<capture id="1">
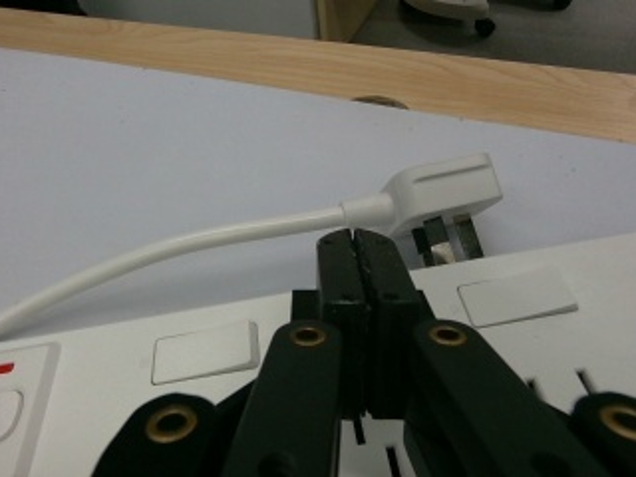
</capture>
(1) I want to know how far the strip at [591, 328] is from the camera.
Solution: approximately 11.3cm
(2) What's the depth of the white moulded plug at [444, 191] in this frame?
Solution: approximately 13.9cm
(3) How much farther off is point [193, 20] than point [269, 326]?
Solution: approximately 131.1cm
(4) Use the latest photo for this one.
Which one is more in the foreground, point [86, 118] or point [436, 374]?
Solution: point [436, 374]
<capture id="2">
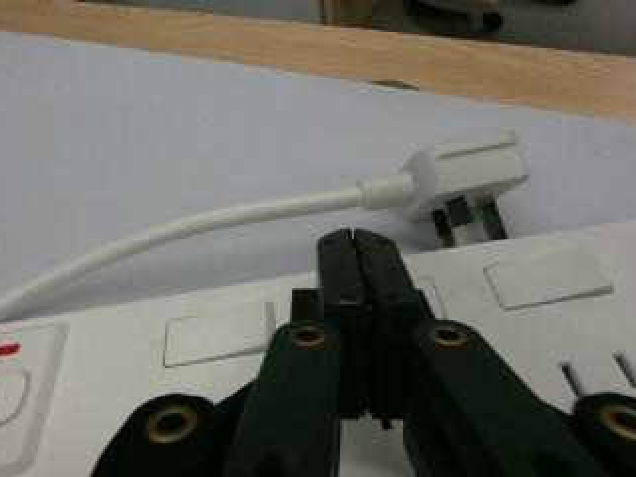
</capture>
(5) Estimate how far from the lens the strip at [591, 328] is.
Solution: approximately 10.5cm
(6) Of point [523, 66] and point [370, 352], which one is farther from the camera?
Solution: point [523, 66]
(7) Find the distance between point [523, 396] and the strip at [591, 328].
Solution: approximately 6.2cm
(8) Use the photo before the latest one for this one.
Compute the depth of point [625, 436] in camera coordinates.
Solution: approximately 5.3cm
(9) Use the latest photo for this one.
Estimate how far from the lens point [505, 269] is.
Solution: approximately 11.7cm
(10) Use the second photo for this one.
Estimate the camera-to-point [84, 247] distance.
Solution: approximately 17.3cm
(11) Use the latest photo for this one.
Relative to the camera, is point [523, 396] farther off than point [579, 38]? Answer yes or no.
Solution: no
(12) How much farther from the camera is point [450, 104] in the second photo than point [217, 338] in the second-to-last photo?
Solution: 8.9cm
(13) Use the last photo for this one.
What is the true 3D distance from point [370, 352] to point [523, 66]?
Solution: approximately 24.9cm
